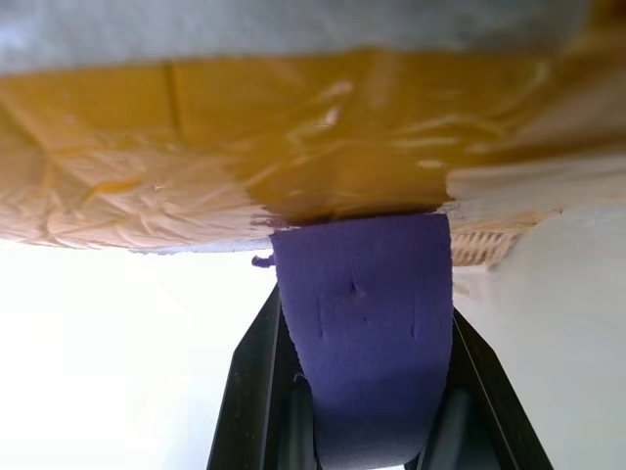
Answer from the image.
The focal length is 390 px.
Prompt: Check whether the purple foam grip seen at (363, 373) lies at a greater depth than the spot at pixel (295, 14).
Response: yes

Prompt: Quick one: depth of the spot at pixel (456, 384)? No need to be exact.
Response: 0.06 m

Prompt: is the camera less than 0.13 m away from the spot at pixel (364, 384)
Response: yes

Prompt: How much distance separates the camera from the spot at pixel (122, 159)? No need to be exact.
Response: 0.05 m

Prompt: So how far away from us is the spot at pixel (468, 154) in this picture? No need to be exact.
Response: 0.05 m

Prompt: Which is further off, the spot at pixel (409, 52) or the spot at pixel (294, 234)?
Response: the spot at pixel (294, 234)

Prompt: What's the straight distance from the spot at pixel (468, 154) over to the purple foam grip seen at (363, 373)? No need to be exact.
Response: 0.04 m

